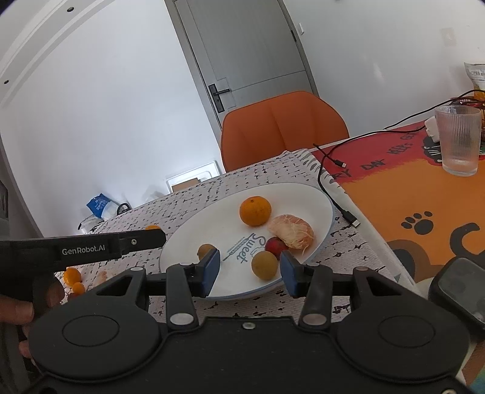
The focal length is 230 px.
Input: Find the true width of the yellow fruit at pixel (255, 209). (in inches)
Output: Around 1.6 inches
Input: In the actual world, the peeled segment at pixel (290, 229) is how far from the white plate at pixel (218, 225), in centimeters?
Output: Around 12.8 centimeters
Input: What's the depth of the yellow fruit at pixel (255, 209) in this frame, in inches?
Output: Around 11.5 inches
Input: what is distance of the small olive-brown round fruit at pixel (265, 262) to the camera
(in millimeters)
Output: Around 204 millimeters
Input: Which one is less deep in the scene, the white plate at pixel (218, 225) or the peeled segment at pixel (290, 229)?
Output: The peeled segment
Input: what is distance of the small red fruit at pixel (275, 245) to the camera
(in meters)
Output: Around 0.220 meters
